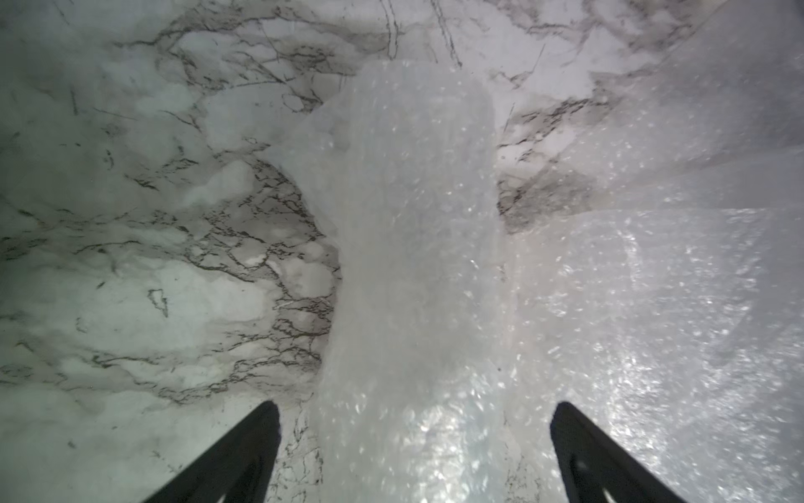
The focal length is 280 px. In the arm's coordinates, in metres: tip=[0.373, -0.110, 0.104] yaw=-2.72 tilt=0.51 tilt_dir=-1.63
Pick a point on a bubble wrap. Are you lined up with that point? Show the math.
Bubble wrap: at (386, 159)
Where the gripper would land: (401, 391)
Gap right in the picture ≈ -0.004 m
Gap up in the picture ≈ 0.087 m
Picture right, in the arm's axes = (cos(yaw), sin(yaw)) = (cos(-2.72), sin(-2.72)) = (-0.912, -0.409)
Picture up, in the arm's axes = (-sin(yaw), cos(yaw)) = (0.409, -0.912)
Move = gap right × picture right + gap up × picture up = -0.004 × (-0.912, -0.409) + 0.087 × (0.409, -0.912) = (0.039, -0.078) m
Target = tip + move = (0.373, -0.110) + (0.039, -0.078) = (0.412, -0.188) m
Length of the move = √(0.039² + (-0.078)²) = 0.087 m
Lined up (within 0.02 m)? 0.087 ≥ 0.02, so no
